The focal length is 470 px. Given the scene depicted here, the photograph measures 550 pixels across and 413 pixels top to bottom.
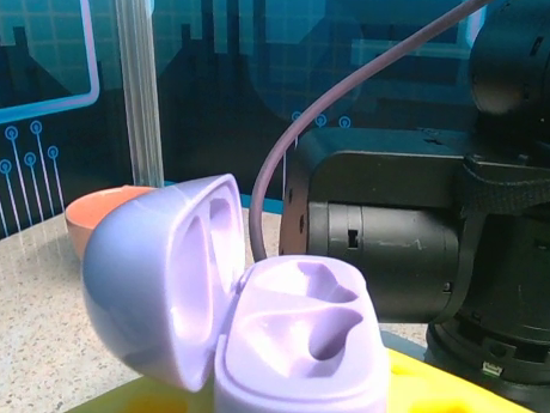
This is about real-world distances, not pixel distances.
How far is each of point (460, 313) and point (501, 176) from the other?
6.5cm

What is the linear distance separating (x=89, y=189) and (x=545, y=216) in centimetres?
69.1

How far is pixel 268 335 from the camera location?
62 mm

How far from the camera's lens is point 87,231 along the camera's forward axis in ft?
1.49

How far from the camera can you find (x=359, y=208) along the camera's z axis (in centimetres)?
15.1

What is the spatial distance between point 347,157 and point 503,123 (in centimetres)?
7.6

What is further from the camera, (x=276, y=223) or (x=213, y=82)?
(x=213, y=82)

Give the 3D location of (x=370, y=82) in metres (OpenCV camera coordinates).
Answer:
(0.130, -0.170, 0.630)

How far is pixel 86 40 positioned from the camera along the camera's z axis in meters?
0.68

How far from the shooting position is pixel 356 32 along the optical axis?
616 millimetres

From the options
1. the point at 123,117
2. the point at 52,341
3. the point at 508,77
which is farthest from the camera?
the point at 123,117

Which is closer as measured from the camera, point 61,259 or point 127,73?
point 61,259

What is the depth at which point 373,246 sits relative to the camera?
0.485 feet

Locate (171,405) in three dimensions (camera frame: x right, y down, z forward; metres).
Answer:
(-0.015, 0.029, 0.070)

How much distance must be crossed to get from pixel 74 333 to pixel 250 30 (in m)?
0.47

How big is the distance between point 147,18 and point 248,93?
0.20 m

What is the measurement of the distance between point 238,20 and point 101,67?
22.2 cm

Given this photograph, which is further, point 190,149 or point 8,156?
point 190,149

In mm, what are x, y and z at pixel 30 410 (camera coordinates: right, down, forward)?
(-178, 148, 343)

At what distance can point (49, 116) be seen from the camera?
647 millimetres

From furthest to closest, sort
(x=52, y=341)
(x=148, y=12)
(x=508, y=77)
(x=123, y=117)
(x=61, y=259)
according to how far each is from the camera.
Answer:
(x=123, y=117) → (x=148, y=12) → (x=61, y=259) → (x=52, y=341) → (x=508, y=77)

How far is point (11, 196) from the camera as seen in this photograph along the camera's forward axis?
0.61 m

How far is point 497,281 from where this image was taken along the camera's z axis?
16.8cm
